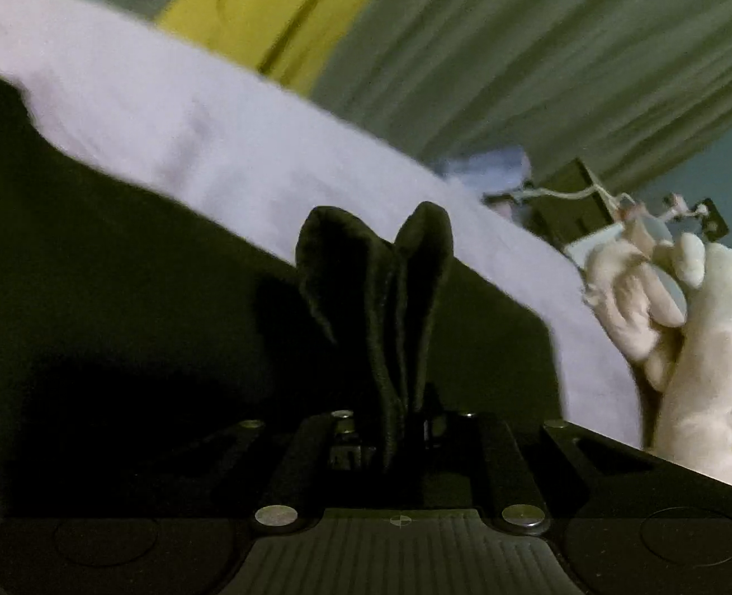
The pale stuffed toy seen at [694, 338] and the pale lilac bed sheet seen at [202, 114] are 670 millimetres apart.
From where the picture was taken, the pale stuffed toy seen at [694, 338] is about 476 millimetres away.
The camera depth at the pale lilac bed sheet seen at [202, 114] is 280 millimetres.
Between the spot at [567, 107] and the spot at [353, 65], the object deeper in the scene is the spot at [567, 107].
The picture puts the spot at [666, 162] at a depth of 1374 millimetres.
